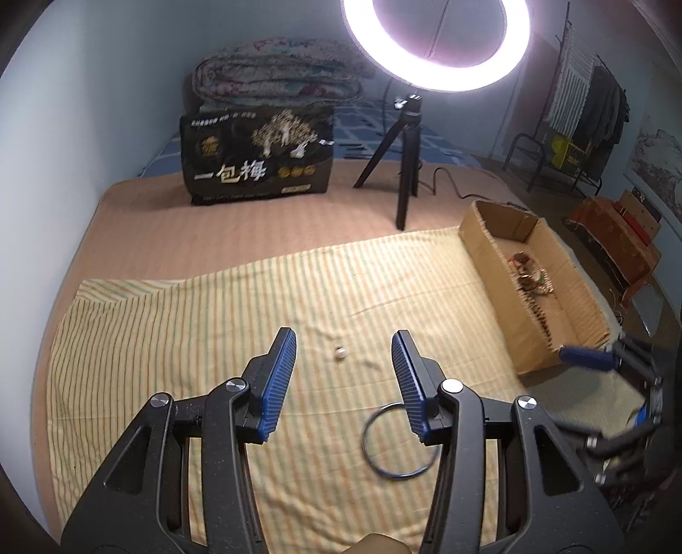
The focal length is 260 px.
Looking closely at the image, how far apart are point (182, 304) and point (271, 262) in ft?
0.38

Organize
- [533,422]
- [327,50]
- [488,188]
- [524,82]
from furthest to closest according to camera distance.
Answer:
[524,82], [327,50], [488,188], [533,422]

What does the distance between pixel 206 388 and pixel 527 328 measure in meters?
0.32

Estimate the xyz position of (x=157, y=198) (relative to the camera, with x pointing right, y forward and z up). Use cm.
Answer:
(-32.9, 37.1, 12.5)

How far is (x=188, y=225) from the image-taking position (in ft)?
1.10

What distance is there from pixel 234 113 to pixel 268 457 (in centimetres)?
40.7

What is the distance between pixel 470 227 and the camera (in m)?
0.35

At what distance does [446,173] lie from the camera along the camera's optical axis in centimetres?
57.9

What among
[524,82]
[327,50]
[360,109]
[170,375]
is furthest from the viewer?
[524,82]

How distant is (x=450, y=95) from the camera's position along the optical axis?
1.45m

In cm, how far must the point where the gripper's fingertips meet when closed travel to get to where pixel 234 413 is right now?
7.3

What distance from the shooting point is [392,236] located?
363 mm

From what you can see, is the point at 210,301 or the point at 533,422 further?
the point at 210,301

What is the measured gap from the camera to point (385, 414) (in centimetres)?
20.0

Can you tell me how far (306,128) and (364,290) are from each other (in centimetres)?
25.6

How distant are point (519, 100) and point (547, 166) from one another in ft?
2.00

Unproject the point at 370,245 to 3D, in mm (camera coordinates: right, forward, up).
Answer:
(37, 345, 31)

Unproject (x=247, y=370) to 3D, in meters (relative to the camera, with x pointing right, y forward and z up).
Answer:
(-0.034, 0.086, -0.037)

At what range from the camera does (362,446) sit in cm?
17.9

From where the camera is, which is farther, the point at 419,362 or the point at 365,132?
the point at 365,132

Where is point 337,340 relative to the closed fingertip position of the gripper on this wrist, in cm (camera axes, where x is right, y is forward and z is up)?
(-0.4, 11.6, -3.4)

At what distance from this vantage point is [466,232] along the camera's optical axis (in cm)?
36.1

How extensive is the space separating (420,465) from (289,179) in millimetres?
405

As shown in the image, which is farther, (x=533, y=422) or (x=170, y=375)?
(x=170, y=375)

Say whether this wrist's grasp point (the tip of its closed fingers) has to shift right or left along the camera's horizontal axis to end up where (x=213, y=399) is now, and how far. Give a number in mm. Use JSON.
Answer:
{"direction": "left", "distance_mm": 40}

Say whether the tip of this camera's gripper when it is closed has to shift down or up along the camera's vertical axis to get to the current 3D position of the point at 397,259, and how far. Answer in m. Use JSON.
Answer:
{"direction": "up", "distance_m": 0.047}

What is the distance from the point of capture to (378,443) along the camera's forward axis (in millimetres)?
182
